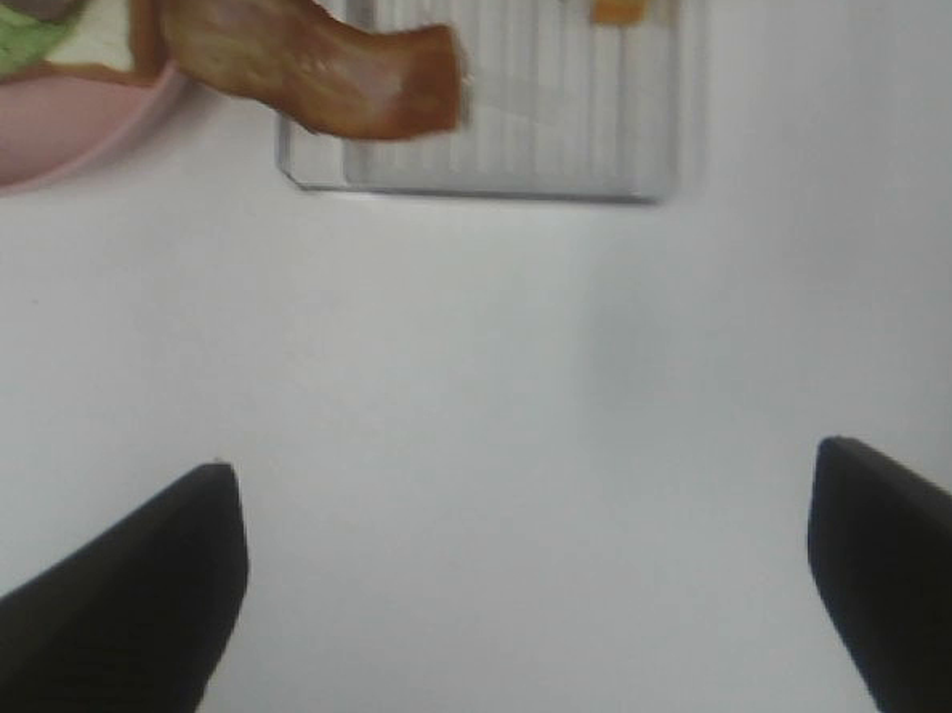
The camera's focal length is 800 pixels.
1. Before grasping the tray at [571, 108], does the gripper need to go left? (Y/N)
N
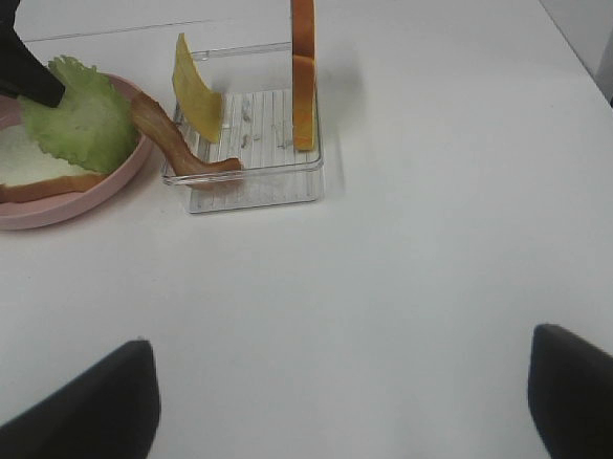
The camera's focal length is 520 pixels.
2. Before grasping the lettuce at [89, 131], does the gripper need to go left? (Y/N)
Y
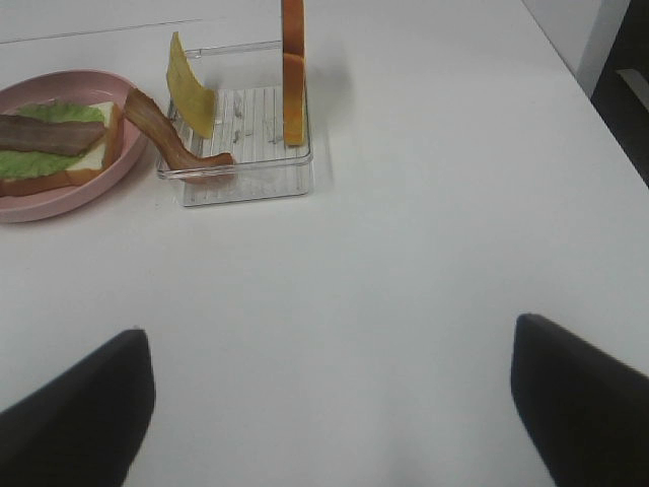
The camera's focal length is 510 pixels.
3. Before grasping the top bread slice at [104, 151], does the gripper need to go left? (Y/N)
Y
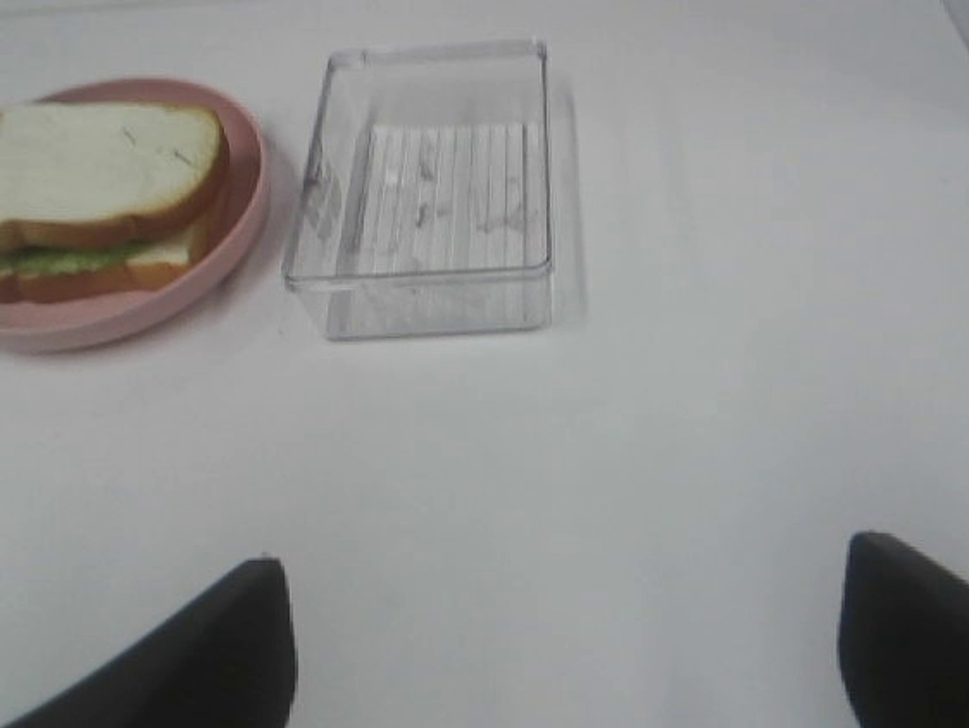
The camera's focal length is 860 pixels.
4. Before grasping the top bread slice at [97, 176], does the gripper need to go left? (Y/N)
Y
